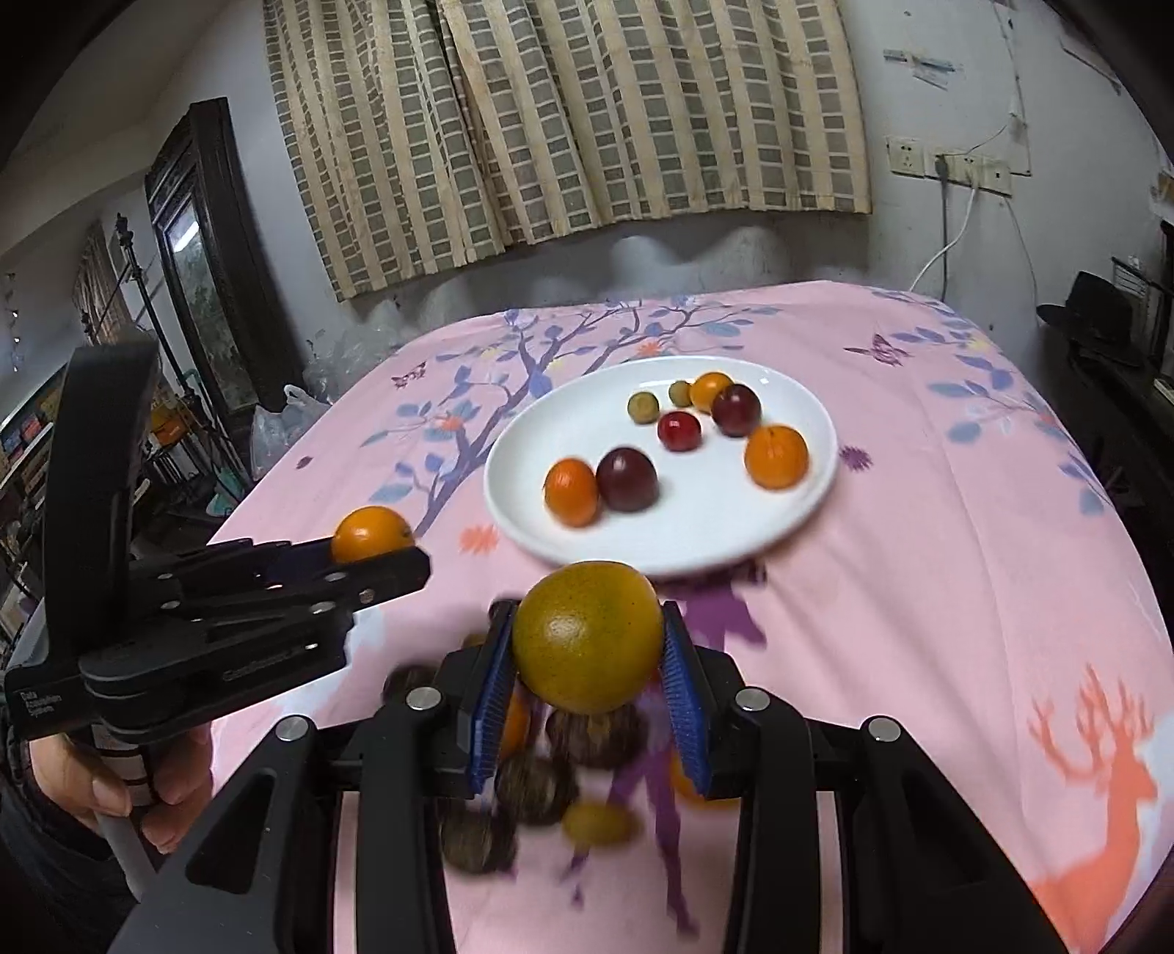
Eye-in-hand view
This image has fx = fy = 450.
- When painting this scene from back to front, would the big orange at (588, 630) be painted before the orange-yellow fruit at (368, 531)?
- no
- In a nearest-first ordering of the big orange at (588, 630) and the orange-yellow fruit at (368, 531) by distance from the camera, would placing the orange-yellow fruit at (368, 531) second be correct or wrong?
- correct
